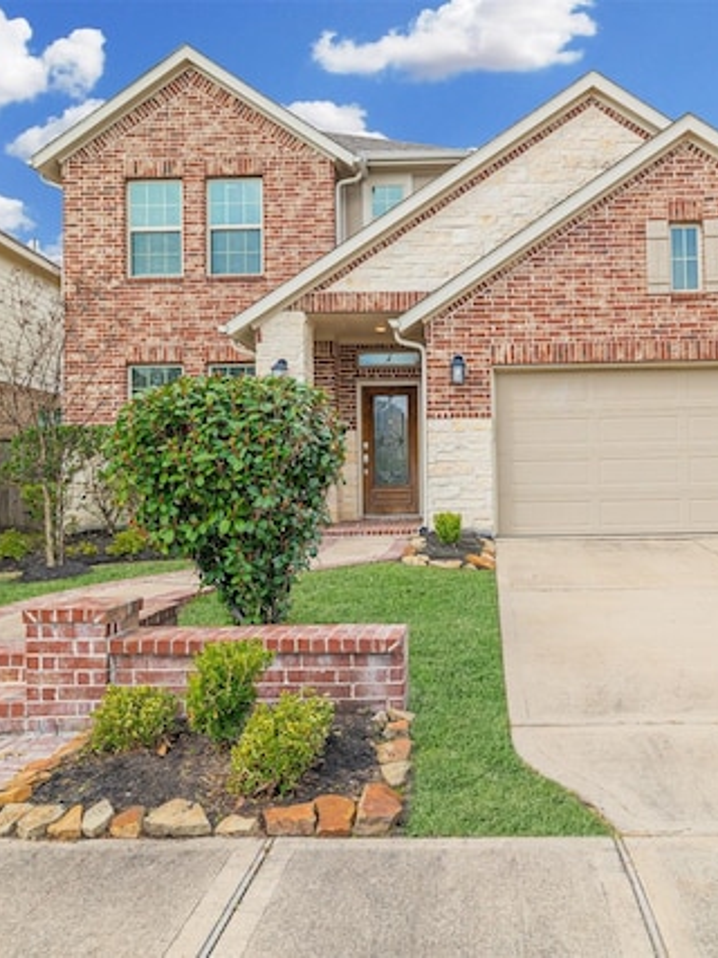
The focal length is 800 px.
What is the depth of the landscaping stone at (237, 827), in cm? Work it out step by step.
Opposite edges: (214, 827), (260, 829)
Physical size: about 18.3 cm
Apparent size = sqrt((260 - 214)^2 + (829 - 827)^2) = 46 px
Distance from the camera = focal length * physical size / apparent size = 800 * 18.3 / 46 = 318.3 cm
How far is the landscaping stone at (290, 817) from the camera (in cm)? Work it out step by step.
Opposite edges: (264, 824), (317, 818)
Physical size: about 21.1 cm
Apparent size = sqrt((317 - 264)^2 + (824 - 818)^2) = 53 px
Distance from the camera = focal length * physical size / apparent size = 800 * 21.1 / 53 = 318.5 cm
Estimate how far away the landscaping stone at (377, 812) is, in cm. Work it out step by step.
Opposite edges: (377, 782), (377, 836)
Physical size: about 21.8 cm
Apparent size = 836 - 782 = 54 px
Distance from the camera = focal length * physical size / apparent size = 800 * 21.8 / 54 = 323.0 cm
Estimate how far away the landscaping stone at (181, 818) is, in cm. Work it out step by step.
Opposite edges: (142, 825), (211, 825)
Physical size: about 27.2 cm
Apparent size = 211 - 142 = 69 px
Distance from the camera = focal length * physical size / apparent size = 800 * 27.2 / 69 = 315.4 cm
